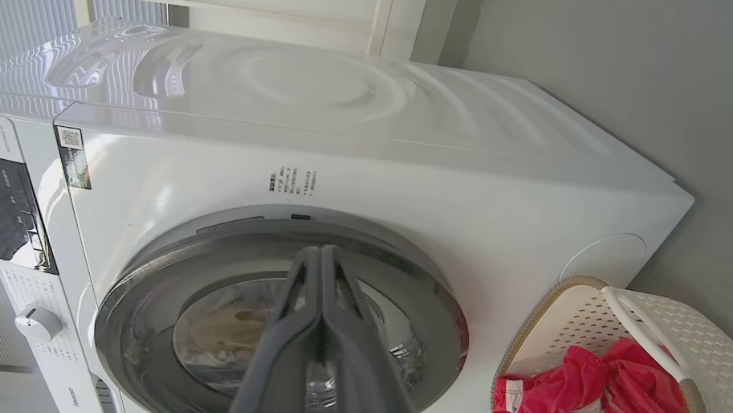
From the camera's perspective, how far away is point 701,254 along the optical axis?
51.5cm

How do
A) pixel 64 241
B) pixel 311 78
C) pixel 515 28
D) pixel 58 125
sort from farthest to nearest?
pixel 515 28 > pixel 311 78 > pixel 64 241 > pixel 58 125

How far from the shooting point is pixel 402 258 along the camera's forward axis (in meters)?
0.441

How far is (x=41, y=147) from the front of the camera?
1.189 ft

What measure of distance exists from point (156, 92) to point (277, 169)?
7.94 inches

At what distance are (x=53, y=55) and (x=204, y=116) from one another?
0.928 feet

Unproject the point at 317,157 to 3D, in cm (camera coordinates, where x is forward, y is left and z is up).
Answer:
(41.4, 5.3, 5.2)

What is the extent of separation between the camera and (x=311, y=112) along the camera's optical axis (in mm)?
511

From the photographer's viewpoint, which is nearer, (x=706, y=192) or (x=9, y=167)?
(x=9, y=167)

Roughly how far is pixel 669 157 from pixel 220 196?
582mm

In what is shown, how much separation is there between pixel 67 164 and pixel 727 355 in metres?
0.689

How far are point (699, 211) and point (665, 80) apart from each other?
18.9cm

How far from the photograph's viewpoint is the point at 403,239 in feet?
1.555

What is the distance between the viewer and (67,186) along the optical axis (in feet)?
1.267

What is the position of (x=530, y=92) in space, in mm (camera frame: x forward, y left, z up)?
(829, -315, 221)

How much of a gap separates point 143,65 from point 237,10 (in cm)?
82.3

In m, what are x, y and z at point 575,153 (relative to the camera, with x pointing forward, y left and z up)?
(0.556, -0.268, 0.069)

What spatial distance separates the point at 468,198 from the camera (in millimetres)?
462

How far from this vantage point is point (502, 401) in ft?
1.935

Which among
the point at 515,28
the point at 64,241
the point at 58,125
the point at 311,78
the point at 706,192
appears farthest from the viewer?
the point at 515,28

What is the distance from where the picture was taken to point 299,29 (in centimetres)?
135.5

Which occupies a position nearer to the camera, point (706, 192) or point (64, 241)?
point (64, 241)
